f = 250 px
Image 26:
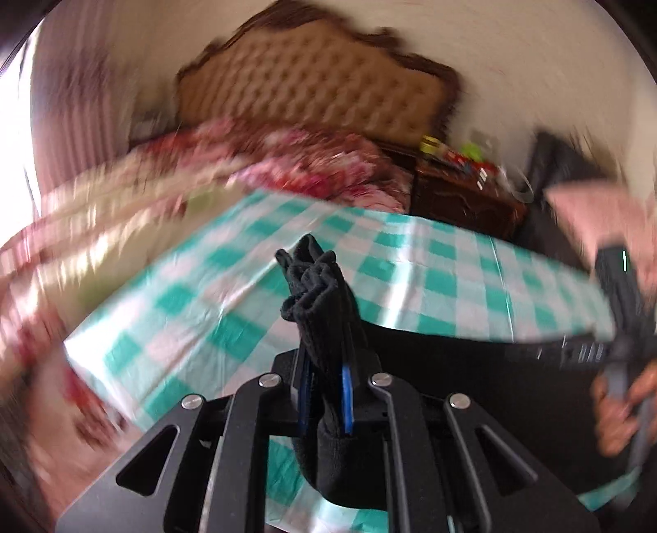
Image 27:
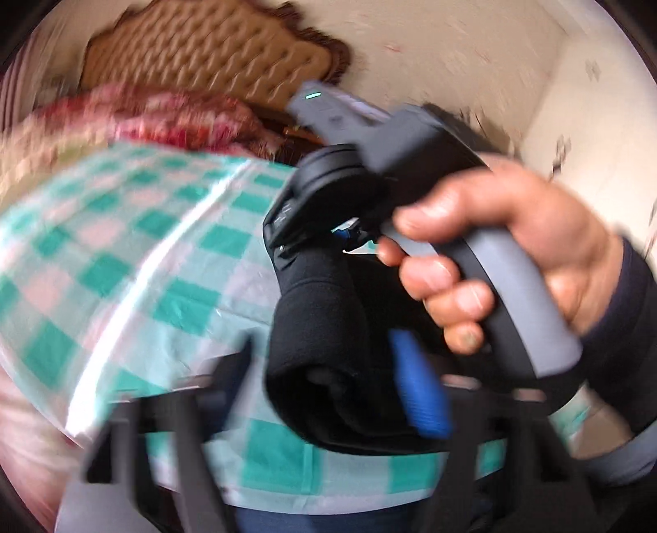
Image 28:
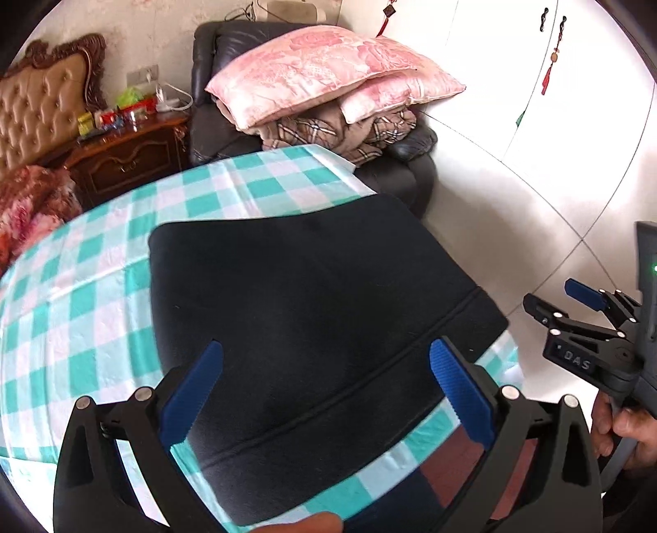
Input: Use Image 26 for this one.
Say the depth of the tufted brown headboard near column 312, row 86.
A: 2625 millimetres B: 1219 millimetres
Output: B: 1219 millimetres
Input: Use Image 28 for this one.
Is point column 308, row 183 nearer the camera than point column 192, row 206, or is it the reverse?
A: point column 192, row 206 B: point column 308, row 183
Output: A: point column 192, row 206
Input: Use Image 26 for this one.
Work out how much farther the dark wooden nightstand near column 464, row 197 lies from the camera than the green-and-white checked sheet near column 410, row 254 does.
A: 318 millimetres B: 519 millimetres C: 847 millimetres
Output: B: 519 millimetres
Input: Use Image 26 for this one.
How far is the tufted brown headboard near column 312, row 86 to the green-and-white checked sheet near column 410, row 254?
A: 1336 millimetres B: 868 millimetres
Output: A: 1336 millimetres
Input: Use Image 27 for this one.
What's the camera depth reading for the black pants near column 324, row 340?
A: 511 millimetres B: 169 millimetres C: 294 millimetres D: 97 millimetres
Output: D: 97 millimetres
